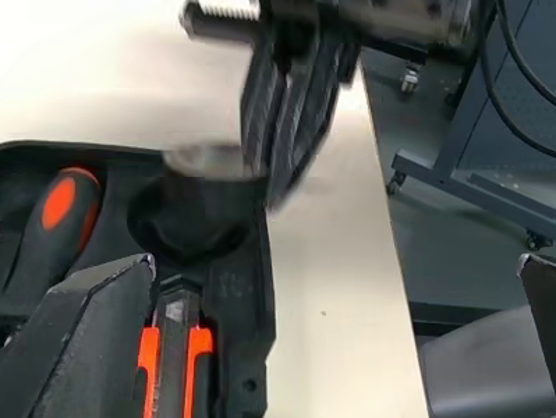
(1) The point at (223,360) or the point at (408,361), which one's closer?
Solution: point at (223,360)
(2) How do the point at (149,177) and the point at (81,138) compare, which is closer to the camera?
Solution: point at (149,177)
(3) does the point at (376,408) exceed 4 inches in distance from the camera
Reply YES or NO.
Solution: YES.
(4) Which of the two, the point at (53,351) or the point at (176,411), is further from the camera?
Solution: point at (176,411)
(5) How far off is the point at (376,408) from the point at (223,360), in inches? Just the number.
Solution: 3
